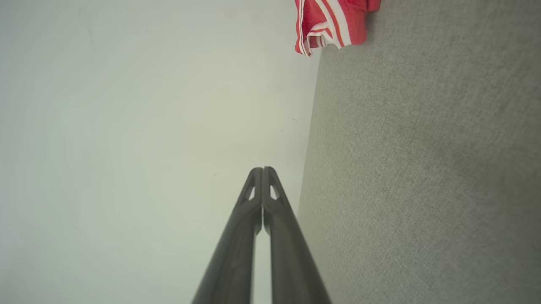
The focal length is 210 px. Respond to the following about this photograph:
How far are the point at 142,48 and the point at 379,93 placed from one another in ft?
1.784

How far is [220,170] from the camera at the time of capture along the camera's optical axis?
61.6 cm

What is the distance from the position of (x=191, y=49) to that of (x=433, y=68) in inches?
20.44

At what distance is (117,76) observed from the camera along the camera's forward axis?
1.658 ft

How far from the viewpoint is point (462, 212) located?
127 mm

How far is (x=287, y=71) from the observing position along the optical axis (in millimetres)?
530

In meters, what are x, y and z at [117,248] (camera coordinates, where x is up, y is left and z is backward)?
(-0.276, 0.523, -0.692)

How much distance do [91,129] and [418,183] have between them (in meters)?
0.712

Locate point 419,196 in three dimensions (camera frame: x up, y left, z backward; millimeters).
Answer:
(-22, -116, -159)

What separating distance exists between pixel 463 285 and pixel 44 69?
82.5cm

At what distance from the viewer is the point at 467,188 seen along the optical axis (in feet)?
0.406

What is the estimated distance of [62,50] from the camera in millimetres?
468

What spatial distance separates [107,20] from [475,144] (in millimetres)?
679

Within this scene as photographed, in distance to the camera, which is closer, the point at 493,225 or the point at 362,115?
the point at 493,225

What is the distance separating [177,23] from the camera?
0.474m

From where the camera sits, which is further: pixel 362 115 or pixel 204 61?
pixel 204 61

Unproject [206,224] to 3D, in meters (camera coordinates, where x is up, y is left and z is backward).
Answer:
(-0.186, 0.209, -0.674)

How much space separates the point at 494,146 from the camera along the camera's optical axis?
0.357 ft

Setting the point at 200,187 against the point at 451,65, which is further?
the point at 200,187

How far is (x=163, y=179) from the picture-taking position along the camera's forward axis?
1.980 ft

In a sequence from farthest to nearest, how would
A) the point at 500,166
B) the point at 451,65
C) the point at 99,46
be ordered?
the point at 99,46
the point at 451,65
the point at 500,166

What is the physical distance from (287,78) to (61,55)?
552 mm

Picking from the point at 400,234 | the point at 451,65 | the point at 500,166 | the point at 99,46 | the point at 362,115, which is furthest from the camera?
the point at 99,46
